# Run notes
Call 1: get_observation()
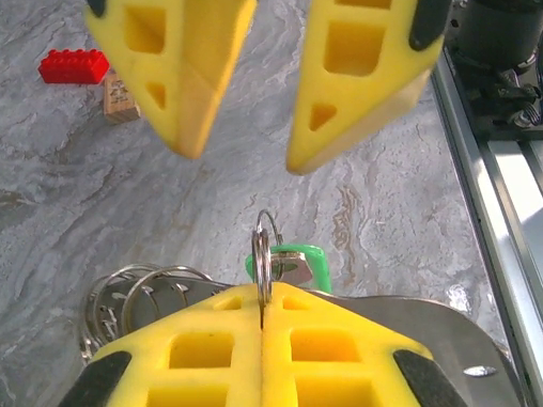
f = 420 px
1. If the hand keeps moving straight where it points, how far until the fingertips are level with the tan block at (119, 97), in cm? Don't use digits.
thirty centimetres
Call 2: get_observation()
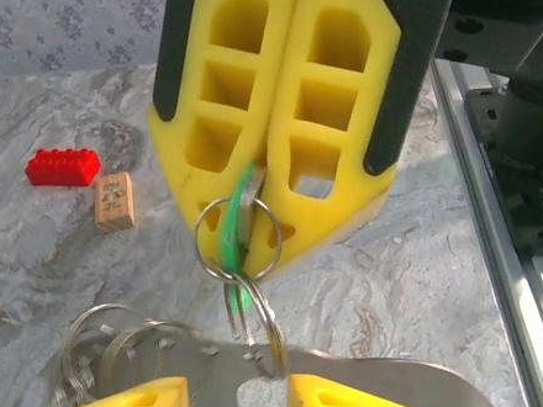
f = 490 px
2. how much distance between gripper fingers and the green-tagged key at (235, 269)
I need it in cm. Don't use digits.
three centimetres
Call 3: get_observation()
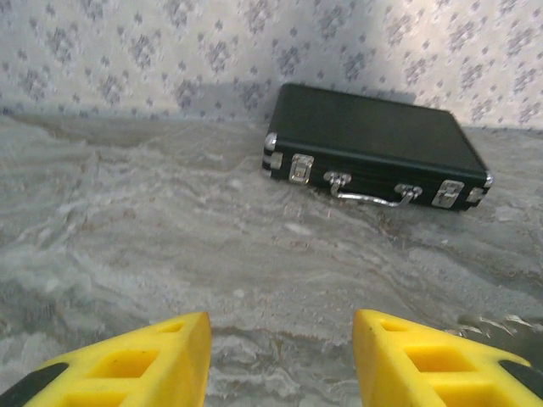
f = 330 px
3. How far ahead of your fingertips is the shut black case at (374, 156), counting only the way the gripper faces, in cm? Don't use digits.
thirty-four centimetres
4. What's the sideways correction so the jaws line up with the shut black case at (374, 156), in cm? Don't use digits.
twelve centimetres to the right
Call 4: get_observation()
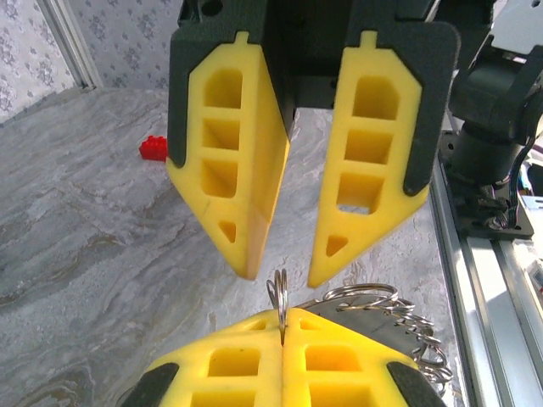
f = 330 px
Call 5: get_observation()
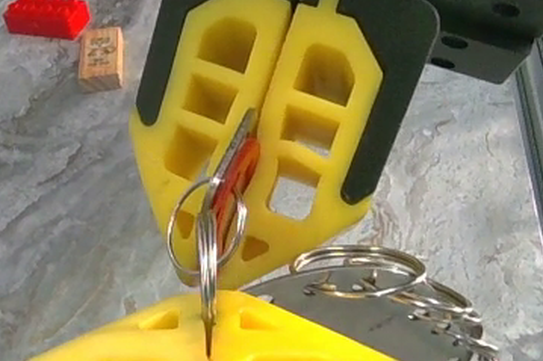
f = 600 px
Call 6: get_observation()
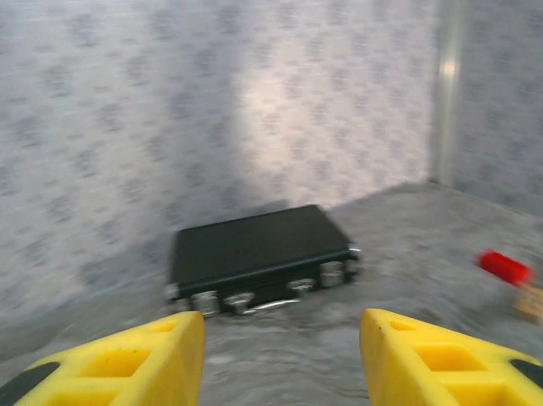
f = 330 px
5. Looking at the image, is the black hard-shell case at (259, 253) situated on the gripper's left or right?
left
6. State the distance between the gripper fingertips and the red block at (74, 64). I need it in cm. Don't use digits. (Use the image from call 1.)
forty centimetres
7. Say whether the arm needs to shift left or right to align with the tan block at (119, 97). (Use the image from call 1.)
left
